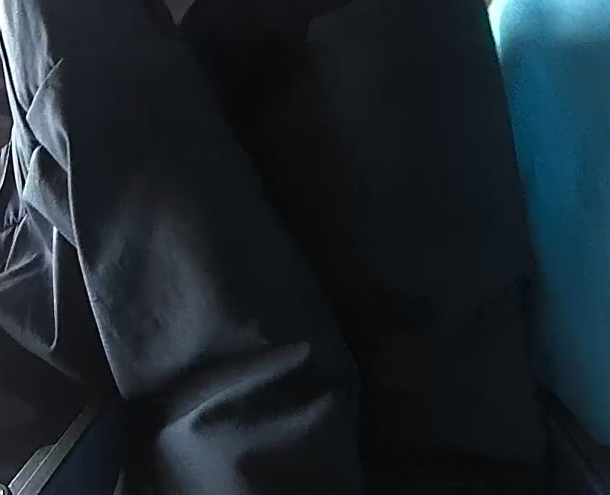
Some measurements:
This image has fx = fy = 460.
**Question:** I'm wondering how far point (412, 121) is from point (411, 460). In metres, please. Return JSON.
**Answer:** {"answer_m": 0.074}

**Question:** Is point (411, 460) less than 0.05 metres out from the lens? Return JSON.
**Answer:** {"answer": false}

**Question:** Compute the norm of the vector from point (572, 113) to point (523, 381). In metres, please. Return JSON.
**Answer:** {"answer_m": 0.068}

**Question:** So how far away from us is point (223, 466) in this picture? In metres, please. Return JSON.
**Answer:** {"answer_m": 0.082}

**Question:** Give an estimate of the distance between point (602, 42) and point (71, 462). In metres, please. Return JSON.
**Answer:** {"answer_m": 0.157}

